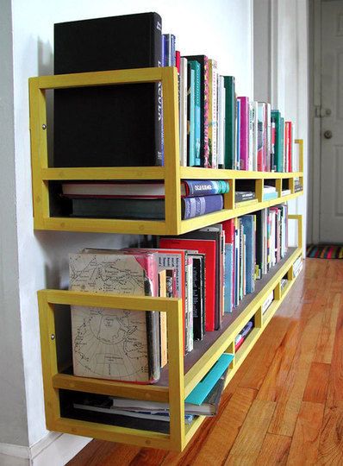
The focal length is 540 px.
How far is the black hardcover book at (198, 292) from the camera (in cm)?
122.3
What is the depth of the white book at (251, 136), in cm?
170.7
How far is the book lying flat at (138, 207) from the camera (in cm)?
102.5
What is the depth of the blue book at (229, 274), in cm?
148.0
